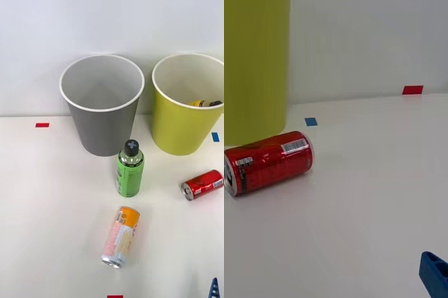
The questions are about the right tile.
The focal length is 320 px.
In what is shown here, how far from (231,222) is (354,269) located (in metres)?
0.13

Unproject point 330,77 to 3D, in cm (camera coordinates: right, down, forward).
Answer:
(-1.2, -14.3, 66.6)

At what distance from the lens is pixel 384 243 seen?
0.988 ft

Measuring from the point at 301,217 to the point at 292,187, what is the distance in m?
0.06

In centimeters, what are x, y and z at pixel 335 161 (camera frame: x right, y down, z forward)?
(-0.1, 1.8, 44.1)

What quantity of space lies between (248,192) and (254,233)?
0.243 feet

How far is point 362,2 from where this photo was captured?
61.6 cm

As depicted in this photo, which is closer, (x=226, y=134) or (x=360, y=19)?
(x=226, y=134)

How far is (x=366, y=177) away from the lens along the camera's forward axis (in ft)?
1.33

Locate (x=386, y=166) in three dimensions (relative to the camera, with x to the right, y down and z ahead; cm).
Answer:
(6.4, 2.4, 43.3)

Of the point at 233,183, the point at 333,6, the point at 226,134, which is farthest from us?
the point at 333,6

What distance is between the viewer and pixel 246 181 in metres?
0.34

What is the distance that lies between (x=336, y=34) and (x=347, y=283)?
0.49 meters

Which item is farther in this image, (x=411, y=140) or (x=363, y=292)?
(x=411, y=140)

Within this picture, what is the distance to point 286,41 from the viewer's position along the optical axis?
485 millimetres

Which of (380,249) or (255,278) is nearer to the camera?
(255,278)

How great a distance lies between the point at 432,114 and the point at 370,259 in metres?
0.40

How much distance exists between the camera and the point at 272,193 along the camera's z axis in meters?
0.37

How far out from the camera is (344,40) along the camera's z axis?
25.17 inches

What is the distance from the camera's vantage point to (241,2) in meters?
0.39

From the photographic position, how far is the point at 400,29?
2.159 feet

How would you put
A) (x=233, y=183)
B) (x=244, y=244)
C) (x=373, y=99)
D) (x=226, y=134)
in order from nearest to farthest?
(x=244, y=244) → (x=233, y=183) → (x=226, y=134) → (x=373, y=99)

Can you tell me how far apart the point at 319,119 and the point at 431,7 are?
0.31 m
